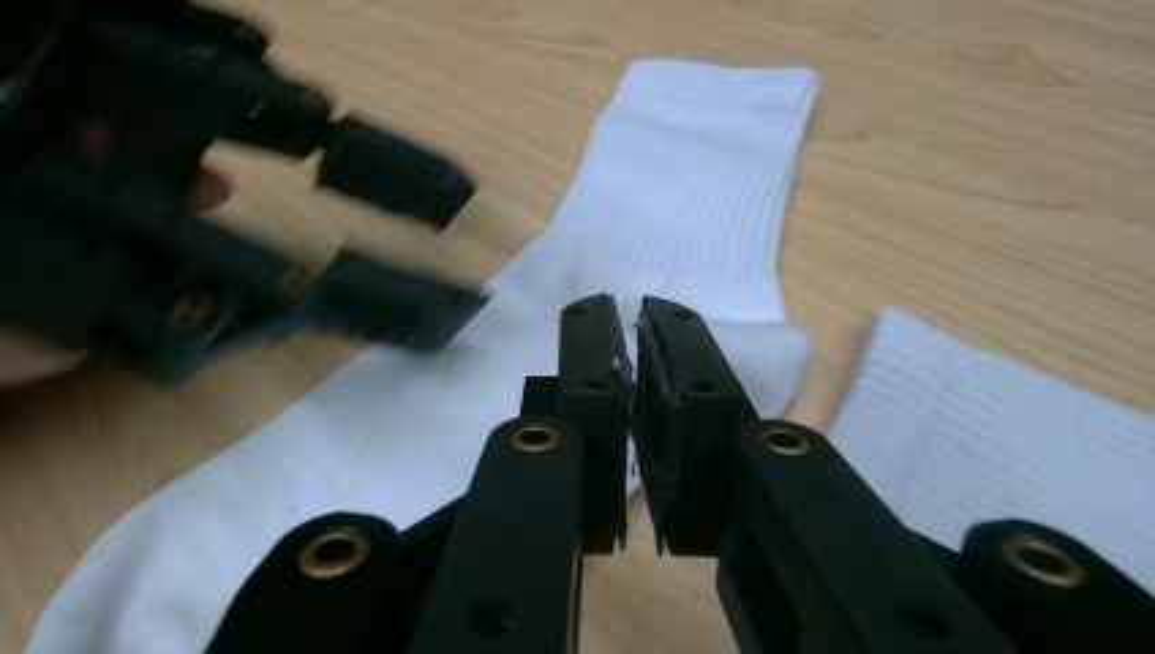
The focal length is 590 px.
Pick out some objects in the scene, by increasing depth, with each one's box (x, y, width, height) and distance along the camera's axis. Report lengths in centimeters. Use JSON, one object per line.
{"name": "white sock", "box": [831, 308, 324, 283], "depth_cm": 13.9}
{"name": "white sock", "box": [33, 60, 784, 594], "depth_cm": 19.6}

